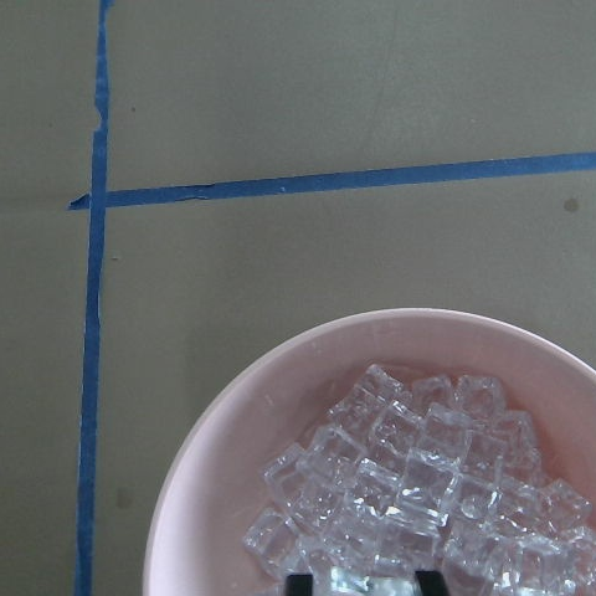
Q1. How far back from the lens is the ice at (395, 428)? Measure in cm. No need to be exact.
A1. 27

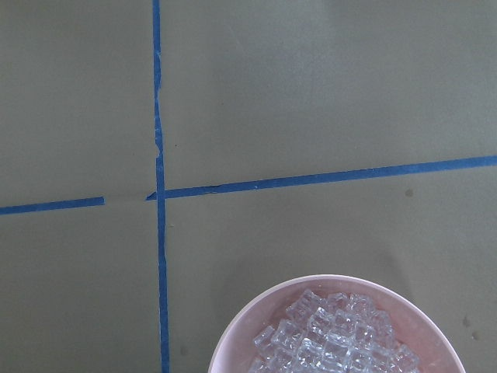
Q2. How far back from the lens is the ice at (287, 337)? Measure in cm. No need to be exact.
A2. 34

